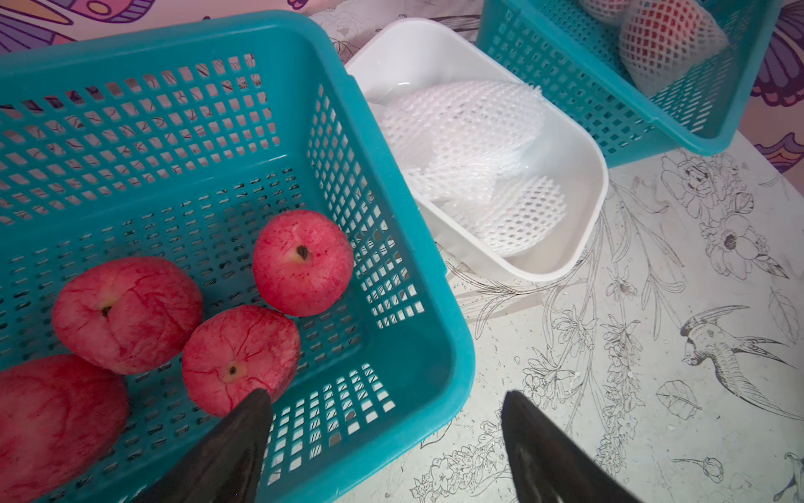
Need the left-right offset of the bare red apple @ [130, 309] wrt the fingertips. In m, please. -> Left by 0.15 metres
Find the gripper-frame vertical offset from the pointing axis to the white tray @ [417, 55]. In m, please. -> Up by 0.12 metres
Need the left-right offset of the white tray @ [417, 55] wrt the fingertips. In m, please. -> Right by 0.03 metres
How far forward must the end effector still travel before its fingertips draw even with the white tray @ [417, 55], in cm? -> 28 centimetres
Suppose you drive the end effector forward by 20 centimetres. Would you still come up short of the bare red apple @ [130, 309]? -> No
